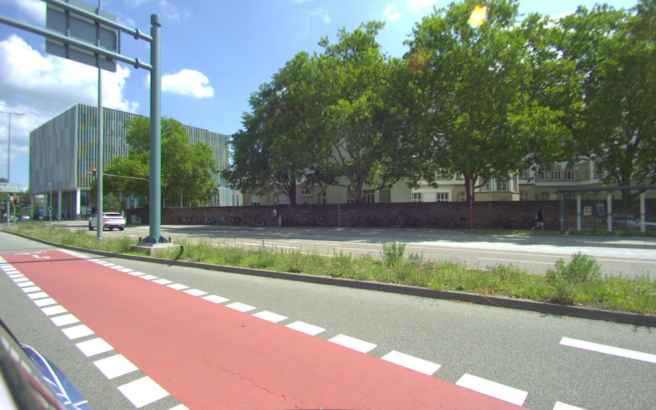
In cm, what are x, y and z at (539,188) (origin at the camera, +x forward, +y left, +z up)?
(5893, -3739, 261)

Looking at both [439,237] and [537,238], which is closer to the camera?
[537,238]

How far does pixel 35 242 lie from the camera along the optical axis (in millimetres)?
17306

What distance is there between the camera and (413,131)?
75.0 feet

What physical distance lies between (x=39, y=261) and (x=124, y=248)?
232 cm

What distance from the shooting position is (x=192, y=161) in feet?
163

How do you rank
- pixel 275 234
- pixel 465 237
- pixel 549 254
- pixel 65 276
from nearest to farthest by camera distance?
pixel 65 276
pixel 549 254
pixel 465 237
pixel 275 234

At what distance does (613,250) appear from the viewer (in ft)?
45.5

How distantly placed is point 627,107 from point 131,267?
2577 centimetres

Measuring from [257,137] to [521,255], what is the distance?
2714cm

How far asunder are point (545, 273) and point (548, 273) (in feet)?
0.20

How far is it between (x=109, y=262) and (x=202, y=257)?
123 inches

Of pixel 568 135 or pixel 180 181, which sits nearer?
pixel 568 135

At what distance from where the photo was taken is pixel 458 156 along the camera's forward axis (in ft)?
77.0

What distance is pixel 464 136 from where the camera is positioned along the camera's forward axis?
2678cm

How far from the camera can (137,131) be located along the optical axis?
52.5 metres

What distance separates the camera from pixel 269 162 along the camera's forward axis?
32577 millimetres

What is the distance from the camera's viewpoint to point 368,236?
23.3 meters

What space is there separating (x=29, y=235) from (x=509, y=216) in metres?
32.2

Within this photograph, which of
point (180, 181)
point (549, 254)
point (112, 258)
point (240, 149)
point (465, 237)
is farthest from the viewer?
point (180, 181)

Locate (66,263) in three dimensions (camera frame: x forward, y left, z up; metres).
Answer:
(9.71, 7.29, -1.66)

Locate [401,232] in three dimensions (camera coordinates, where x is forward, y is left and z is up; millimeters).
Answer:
(24487, -5632, -2032)
